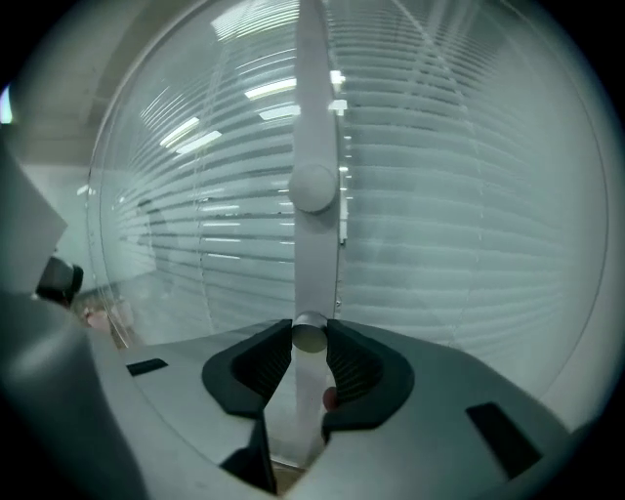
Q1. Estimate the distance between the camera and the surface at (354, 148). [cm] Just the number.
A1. 11.0

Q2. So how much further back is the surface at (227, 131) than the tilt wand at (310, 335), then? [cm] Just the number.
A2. 3.3

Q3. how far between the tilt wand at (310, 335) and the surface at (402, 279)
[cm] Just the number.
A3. 9.2

